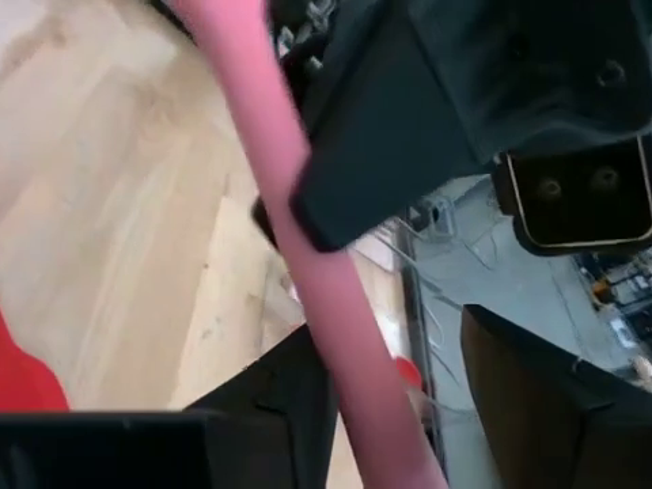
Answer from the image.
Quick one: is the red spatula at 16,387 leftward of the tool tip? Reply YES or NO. YES
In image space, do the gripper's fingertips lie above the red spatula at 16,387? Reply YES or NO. YES
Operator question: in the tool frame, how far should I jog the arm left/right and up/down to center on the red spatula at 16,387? left 0.200 metres, down 0.102 metres
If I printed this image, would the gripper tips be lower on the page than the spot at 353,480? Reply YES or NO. NO
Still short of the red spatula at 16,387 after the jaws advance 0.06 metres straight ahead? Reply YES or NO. YES
